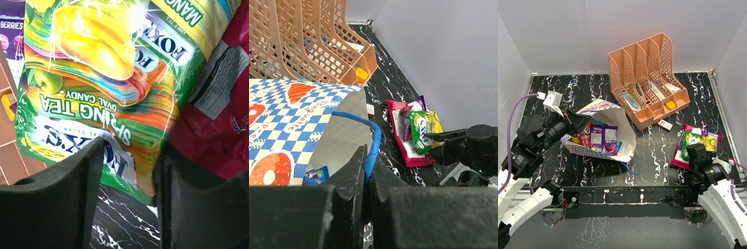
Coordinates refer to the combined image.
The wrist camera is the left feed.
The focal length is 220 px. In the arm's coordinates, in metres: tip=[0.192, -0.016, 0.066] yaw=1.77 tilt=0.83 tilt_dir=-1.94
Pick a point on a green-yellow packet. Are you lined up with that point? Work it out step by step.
Green-yellow packet: at (106, 64)
Going straight down, the gripper lands at: (128, 141)
Gap right in the picture ≈ 0.001 m
Gap up in the picture ≈ 0.055 m
Picture right, in the arm's axes = (cos(yaw), sin(yaw)) = (cos(1.77), sin(1.77)) = (-0.198, 0.980)
Picture up, in the arm's axes = (-sin(yaw), cos(yaw)) = (-0.980, -0.198)
Move = gap right · picture right + gap up · picture up = 0.001 · (-0.198, 0.980) + 0.055 · (-0.980, -0.198) = (-0.054, -0.010) m
Target = tip + move = (0.192, -0.016) + (-0.054, -0.010) = (0.138, -0.026) m
Length of the move = √((-0.054)² + (-0.010)²) = 0.055 m
Lined up (within 0.02 m)? 0.055 ≥ 0.02, so no
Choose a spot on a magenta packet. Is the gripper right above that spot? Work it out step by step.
Magenta packet: at (247, 92)
Going straight down, the gripper lands at: (128, 141)
Gap right in the picture ≈ 0.057 m
Gap up in the picture ≈ 0.040 m
Picture right, in the arm's axes = (cos(yaw), sin(yaw)) = (cos(1.77), sin(1.77)) = (-0.198, 0.980)
Picture up, in the arm's axes = (-sin(yaw), cos(yaw)) = (-0.980, -0.198)
Move = gap right · picture right + gap up · picture up = 0.057 · (-0.198, 0.980) + 0.040 · (-0.980, -0.198) = (-0.050, 0.048) m
Target = tip + move = (0.192, -0.016) + (-0.050, 0.048) = (0.142, 0.032) m
Length of the move = √((-0.050)² + 0.048²) = 0.069 m
Lined up (within 0.02 m)? 0.069 ≥ 0.02, so no
